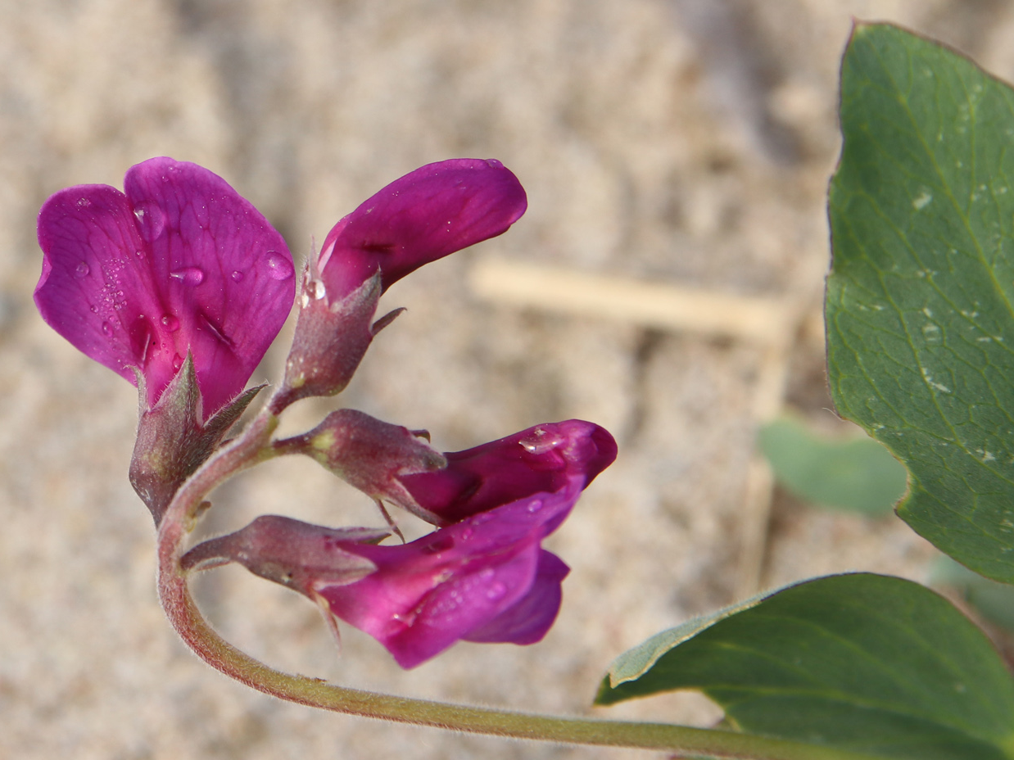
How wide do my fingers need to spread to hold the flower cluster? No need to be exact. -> 5 cm
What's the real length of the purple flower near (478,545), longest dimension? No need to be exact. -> 2 cm
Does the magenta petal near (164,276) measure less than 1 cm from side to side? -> no
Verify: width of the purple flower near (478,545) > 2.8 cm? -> no
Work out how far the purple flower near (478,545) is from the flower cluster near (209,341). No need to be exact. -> 3 cm
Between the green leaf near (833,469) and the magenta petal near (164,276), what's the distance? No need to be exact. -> 10 cm
